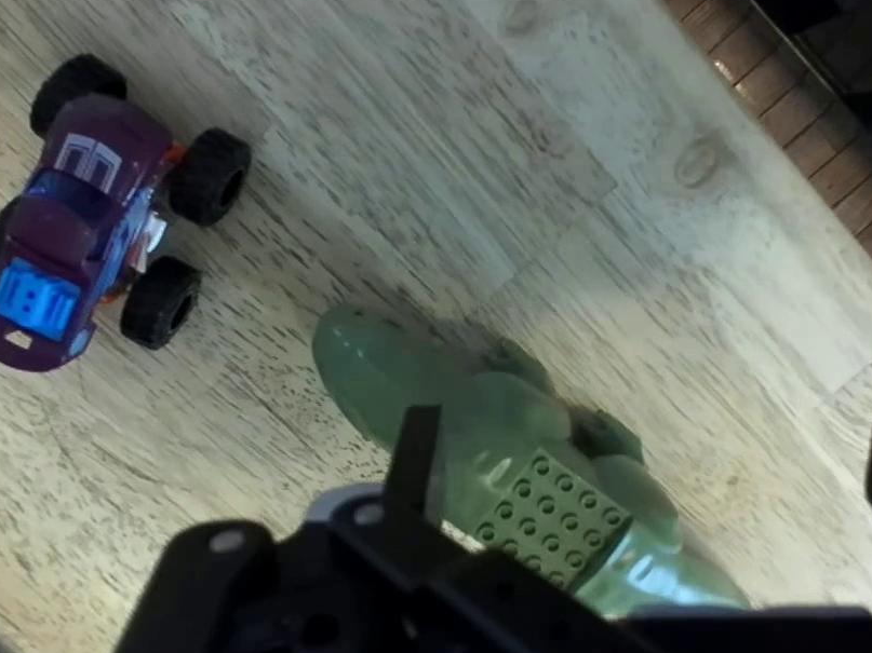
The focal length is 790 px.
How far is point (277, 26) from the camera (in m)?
0.231
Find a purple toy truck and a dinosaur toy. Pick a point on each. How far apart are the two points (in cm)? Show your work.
Purple toy truck: pixel (69, 222), depth ≈ 19.6 cm
Dinosaur toy: pixel (507, 421), depth ≈ 20.8 cm
Offset in the image plane ≈ 11.9 cm
Depth offset = 20.8 - 19.6 = 1.2 cm
Straight-line distance = sqrt(offset in the image plane^2 + depth offset^2) = sqrt(11.9^2 + 1.2^2) = 12.0 cm
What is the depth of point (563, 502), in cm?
20.8
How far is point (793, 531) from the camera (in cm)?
26.8
